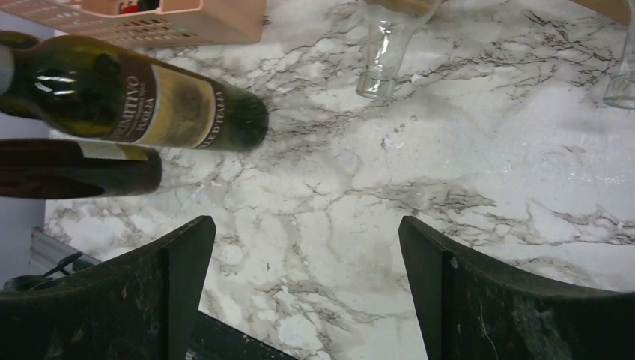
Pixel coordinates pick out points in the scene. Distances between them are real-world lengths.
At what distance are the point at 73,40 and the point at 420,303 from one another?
10.60 inches

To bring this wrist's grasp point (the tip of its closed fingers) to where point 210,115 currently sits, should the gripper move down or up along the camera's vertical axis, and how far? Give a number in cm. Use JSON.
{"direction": "up", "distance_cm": 8.0}

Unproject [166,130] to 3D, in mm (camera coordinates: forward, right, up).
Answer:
(270, -127, 43)

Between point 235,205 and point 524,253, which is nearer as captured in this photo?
point 524,253

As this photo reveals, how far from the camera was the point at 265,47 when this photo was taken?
0.380 meters

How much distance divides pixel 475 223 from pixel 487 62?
134 mm

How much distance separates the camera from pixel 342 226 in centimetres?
33.4

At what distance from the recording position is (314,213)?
350 millimetres

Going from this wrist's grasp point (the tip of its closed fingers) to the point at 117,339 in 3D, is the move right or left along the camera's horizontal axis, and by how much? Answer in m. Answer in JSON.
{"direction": "left", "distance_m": 0.043}

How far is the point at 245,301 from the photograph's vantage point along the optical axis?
0.400 m

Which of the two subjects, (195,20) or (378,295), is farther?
(195,20)

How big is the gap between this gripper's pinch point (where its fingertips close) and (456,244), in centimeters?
6.6

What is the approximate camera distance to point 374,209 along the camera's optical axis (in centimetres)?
31.7

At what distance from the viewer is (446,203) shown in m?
0.284

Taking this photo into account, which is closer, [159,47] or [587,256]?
[587,256]

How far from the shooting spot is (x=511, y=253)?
0.854ft

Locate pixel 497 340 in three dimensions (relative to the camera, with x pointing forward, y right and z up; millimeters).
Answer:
(69, 38, -34)

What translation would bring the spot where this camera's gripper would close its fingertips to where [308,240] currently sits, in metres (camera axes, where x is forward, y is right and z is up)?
(0.204, -0.006, -0.044)

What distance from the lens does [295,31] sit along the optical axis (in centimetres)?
35.9

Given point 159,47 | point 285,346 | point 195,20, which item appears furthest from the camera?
point 159,47

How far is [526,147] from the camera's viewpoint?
0.834 ft

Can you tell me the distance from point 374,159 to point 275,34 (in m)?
0.188

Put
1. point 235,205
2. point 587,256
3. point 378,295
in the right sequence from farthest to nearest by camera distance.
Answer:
point 235,205 > point 378,295 > point 587,256

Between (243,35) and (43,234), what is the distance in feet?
2.097

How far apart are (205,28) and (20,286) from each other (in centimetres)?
43.2

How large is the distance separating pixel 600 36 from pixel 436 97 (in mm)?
118

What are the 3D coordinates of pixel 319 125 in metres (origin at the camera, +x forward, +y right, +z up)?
(0.346, 0.000, 0.060)
